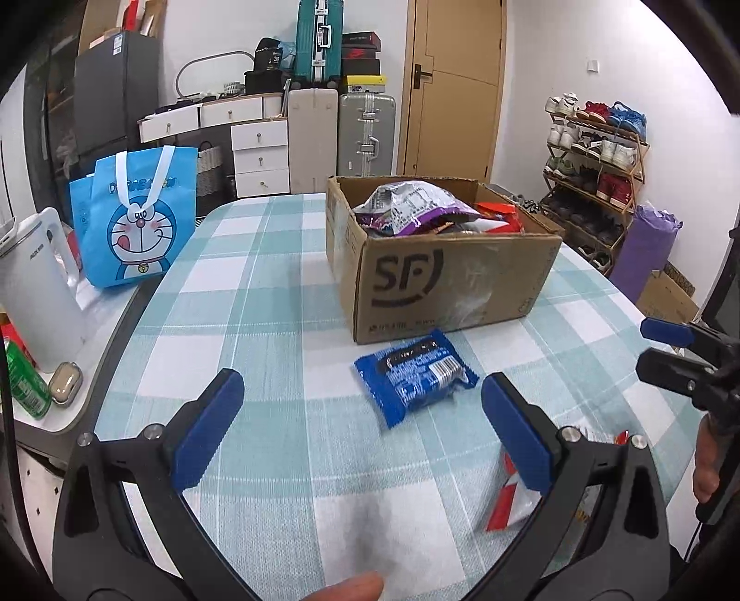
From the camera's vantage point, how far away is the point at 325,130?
82.38 inches

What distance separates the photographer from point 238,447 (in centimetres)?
19.3

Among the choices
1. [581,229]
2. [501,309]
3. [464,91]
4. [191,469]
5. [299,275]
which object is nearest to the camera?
[191,469]

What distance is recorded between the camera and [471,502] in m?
0.163

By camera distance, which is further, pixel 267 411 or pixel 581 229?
pixel 581 229

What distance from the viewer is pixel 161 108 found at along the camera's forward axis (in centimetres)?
163.5

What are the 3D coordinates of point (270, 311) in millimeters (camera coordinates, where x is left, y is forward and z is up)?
(112, 336, -26)

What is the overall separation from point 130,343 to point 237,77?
2.832 meters

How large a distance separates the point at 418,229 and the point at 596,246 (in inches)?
82.00

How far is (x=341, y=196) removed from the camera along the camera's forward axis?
0.304m

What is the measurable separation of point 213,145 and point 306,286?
2.479 meters

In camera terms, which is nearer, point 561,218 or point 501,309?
point 501,309

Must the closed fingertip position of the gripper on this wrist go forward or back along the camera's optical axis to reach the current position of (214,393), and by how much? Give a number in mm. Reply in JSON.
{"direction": "back", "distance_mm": 44}

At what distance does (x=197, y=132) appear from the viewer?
1951 mm

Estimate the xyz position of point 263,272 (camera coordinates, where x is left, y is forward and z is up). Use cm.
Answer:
(14.6, 40.3, 2.6)

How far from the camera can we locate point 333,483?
0.588 feet

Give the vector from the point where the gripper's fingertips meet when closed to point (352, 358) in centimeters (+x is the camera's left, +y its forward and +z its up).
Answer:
(1.0, 15.4, -3.5)

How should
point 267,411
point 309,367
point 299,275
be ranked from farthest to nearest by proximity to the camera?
1. point 299,275
2. point 309,367
3. point 267,411

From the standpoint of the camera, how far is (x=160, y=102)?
6.066 ft

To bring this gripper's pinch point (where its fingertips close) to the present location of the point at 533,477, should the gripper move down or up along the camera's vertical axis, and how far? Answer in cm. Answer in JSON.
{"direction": "down", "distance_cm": 1.8}

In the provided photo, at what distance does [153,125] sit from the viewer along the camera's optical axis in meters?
1.594

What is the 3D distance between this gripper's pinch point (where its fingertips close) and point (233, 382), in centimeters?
5.9

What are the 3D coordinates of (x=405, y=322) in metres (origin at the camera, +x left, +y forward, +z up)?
(-0.045, 0.289, -0.033)

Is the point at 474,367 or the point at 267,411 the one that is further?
the point at 474,367

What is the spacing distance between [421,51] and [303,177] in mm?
2030

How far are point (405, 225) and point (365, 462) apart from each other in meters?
0.197

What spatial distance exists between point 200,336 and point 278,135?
88.50 inches
